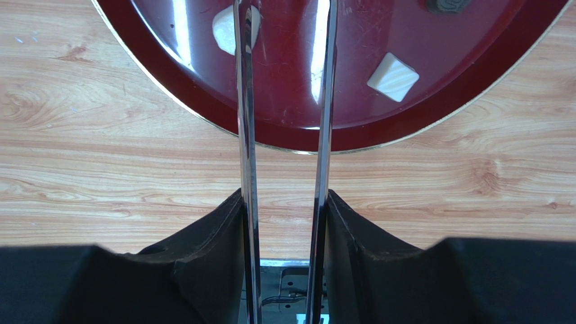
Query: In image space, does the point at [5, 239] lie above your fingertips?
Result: No
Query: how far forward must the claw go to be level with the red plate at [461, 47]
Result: 11.7 cm
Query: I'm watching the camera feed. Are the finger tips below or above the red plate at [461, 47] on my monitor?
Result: Below
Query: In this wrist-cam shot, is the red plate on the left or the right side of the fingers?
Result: Right
